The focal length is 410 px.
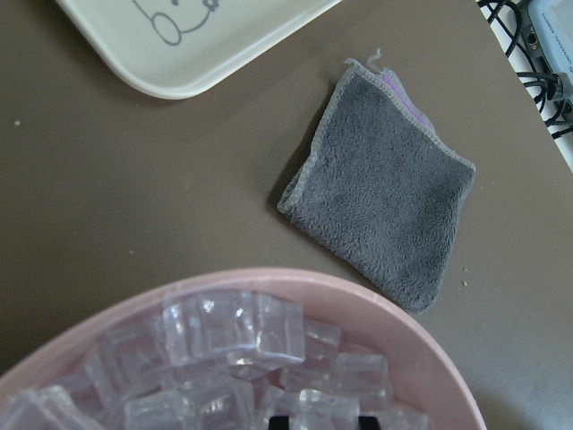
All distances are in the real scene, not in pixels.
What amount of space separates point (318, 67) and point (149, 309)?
186 mm

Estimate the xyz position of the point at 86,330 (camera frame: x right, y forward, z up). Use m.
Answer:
(-0.078, 0.161, -0.045)

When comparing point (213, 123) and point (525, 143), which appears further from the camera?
point (525, 143)

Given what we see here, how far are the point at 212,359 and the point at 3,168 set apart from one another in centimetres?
12.2

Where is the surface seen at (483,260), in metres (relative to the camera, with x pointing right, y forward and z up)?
(0.151, 0.318, -0.036)

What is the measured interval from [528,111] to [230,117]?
0.953ft

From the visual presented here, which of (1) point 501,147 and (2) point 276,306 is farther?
(1) point 501,147

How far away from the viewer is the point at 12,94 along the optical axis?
183 millimetres

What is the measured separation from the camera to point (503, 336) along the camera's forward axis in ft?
1.037

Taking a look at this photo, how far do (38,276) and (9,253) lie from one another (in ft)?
0.050

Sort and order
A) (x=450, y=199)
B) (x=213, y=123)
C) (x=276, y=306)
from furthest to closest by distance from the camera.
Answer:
(x=450, y=199) > (x=213, y=123) > (x=276, y=306)

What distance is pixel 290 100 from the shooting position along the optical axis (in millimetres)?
253

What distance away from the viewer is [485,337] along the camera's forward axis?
30.6cm

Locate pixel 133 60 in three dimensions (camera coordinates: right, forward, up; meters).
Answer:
(-0.078, 0.209, 0.077)

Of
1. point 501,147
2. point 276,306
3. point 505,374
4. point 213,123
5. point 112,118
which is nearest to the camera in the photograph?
point 276,306

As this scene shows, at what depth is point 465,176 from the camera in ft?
0.986

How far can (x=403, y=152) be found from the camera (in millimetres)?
280

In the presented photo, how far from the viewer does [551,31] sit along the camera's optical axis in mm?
561

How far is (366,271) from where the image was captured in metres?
0.250

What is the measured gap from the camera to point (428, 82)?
1.035ft

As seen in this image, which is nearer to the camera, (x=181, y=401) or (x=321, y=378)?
(x=181, y=401)

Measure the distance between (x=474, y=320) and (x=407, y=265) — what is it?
0.278ft

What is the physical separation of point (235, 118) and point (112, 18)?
78 mm
